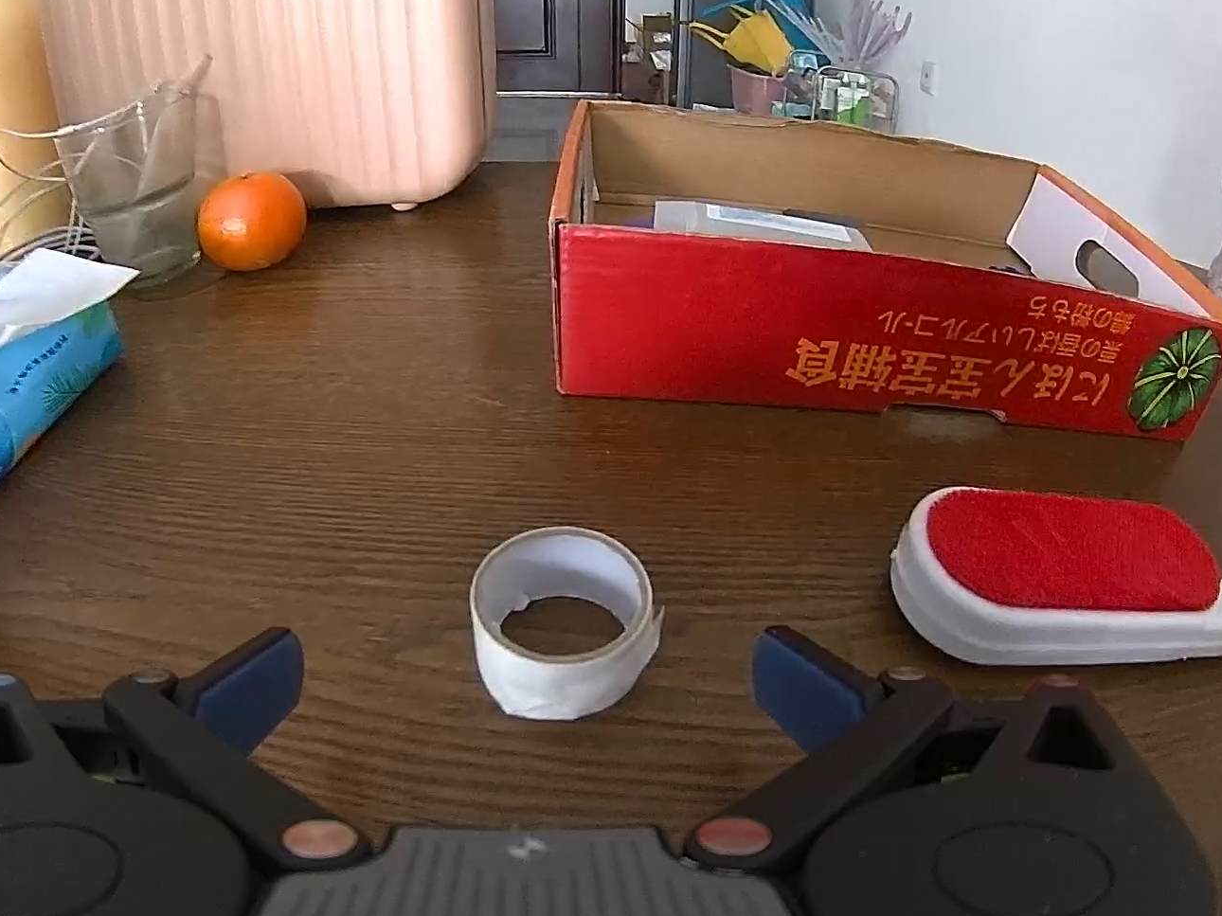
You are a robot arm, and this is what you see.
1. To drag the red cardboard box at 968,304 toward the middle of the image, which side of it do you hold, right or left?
Left
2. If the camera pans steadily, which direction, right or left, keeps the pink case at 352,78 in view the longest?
Left
